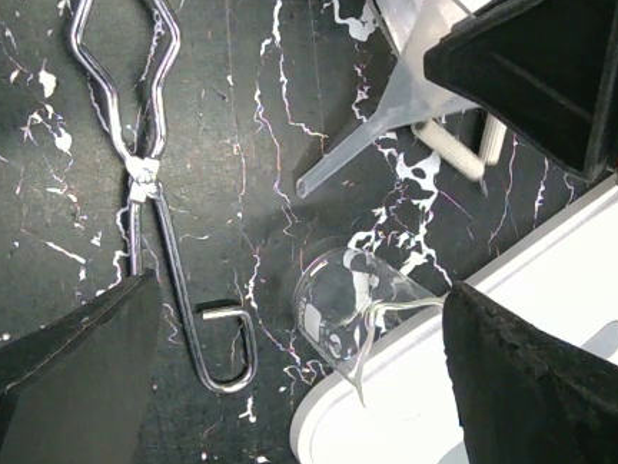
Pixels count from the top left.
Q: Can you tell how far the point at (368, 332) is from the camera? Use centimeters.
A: 31.7 centimeters
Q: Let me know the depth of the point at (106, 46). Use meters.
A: 0.223 meters
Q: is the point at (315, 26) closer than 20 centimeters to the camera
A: No
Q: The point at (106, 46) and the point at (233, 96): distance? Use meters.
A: 0.054 meters
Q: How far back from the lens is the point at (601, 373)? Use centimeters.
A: 8.8 centimeters
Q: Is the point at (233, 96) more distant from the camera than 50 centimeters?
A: No
